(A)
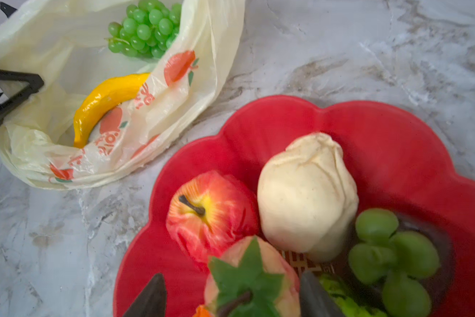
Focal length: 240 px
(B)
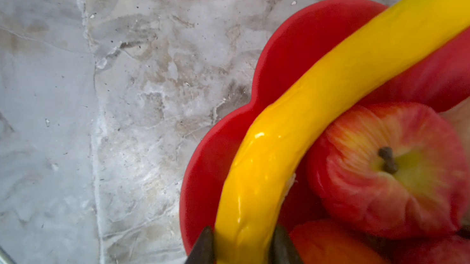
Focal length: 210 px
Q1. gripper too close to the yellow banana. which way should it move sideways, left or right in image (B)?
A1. Left

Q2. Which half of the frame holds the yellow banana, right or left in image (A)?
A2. Left

